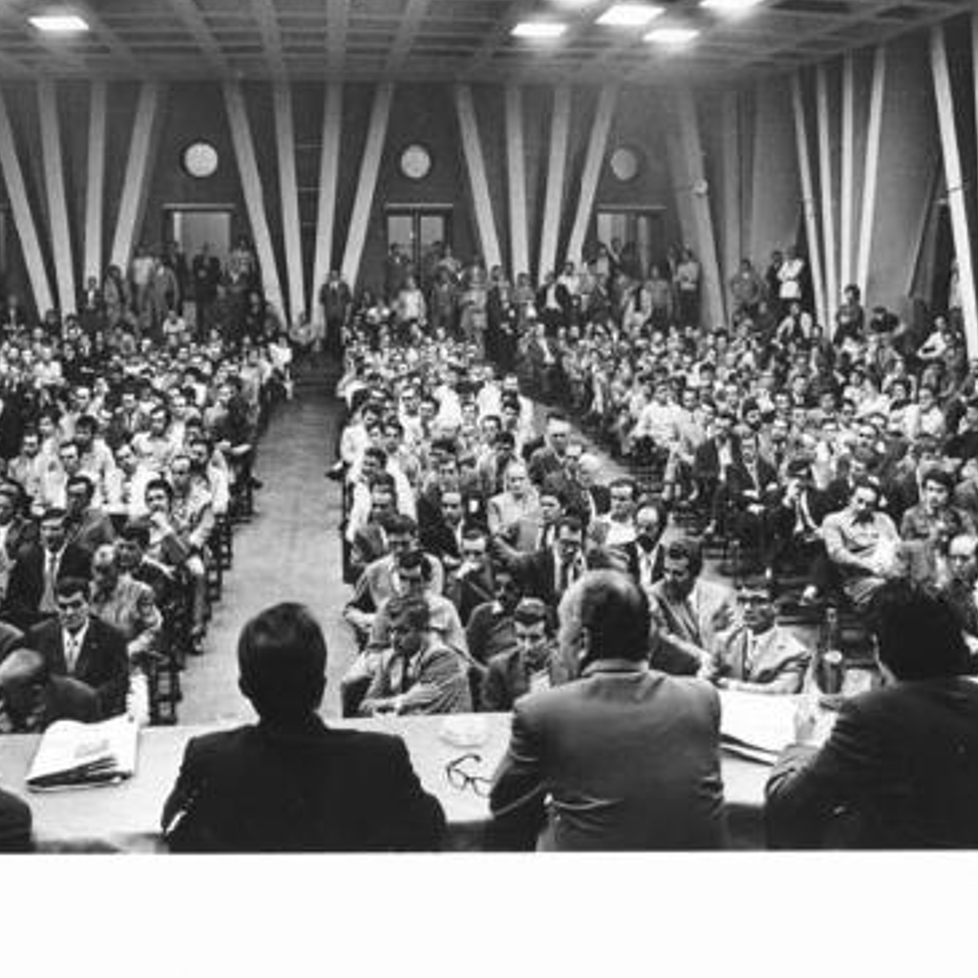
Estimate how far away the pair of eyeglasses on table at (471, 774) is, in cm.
358.4
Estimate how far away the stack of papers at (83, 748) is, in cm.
356.3
